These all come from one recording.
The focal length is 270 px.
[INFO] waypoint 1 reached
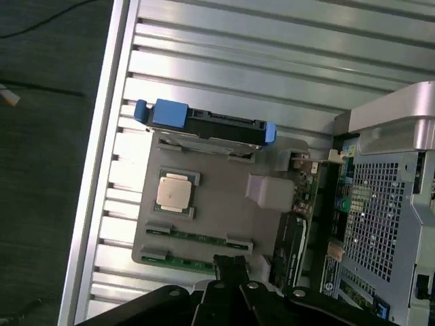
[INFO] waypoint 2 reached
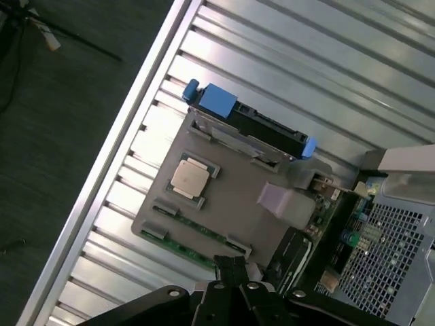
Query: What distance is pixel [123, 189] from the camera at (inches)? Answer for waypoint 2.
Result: 14.9
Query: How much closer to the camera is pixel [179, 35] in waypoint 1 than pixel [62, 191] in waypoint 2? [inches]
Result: 32.8
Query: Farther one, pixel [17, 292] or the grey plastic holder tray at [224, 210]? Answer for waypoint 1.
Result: pixel [17, 292]
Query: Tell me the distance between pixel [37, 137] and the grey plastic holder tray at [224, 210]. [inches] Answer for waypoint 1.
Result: 47.2
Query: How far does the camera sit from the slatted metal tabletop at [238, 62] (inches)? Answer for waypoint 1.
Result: 15.1
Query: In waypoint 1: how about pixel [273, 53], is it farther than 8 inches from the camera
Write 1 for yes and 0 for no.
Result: 1
